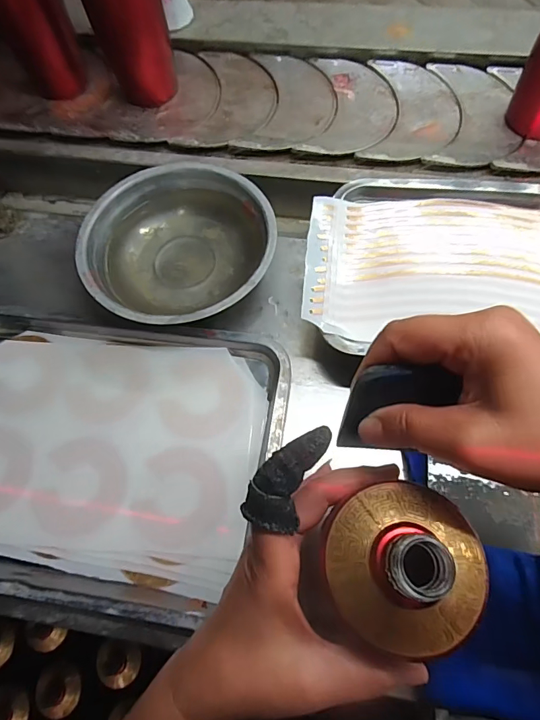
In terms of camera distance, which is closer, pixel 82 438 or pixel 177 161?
pixel 82 438

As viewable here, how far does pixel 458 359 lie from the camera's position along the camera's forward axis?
185 millimetres

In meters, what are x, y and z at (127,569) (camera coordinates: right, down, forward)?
(-0.119, 0.176, 0.360)

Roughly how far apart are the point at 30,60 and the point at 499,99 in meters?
0.59

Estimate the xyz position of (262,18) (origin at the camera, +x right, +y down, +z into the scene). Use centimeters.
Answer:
(-1.1, -47.7, 60.0)

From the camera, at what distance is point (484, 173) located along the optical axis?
0.49 m

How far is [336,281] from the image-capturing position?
0.41 m

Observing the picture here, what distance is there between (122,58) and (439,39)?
0.41 meters

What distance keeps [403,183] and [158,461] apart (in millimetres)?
373

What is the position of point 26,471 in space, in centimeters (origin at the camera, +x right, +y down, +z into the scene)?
(-22.7, 10.4, 39.9)

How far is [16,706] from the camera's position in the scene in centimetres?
69.5

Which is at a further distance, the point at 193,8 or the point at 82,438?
the point at 193,8

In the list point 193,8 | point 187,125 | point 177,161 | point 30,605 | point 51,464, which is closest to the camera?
point 30,605

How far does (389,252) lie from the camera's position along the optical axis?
425 mm

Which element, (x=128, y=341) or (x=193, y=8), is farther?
(x=193, y=8)

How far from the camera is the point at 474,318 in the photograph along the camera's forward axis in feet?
0.60

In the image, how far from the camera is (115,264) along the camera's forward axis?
0.47 meters

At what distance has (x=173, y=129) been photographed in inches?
21.11

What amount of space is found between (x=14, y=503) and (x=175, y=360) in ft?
0.63

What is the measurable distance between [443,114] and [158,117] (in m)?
0.36

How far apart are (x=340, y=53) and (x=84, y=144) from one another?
0.36m

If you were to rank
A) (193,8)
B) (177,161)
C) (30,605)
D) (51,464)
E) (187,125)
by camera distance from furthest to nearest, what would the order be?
(193,8) > (187,125) > (177,161) > (51,464) > (30,605)

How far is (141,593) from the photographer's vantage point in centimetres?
34.8
